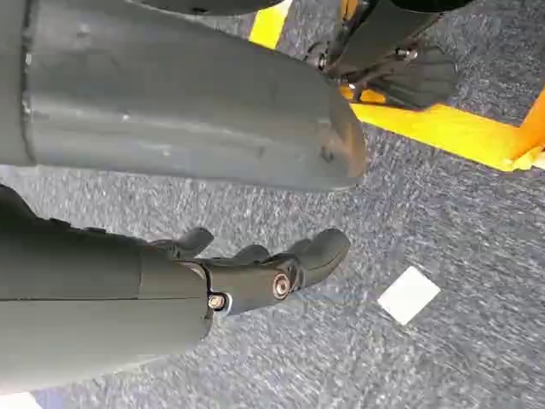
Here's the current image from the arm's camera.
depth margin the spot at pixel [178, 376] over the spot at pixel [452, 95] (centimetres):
26.3
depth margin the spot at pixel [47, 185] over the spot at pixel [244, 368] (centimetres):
23.3
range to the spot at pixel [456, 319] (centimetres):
56.1
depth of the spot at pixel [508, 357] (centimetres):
53.6
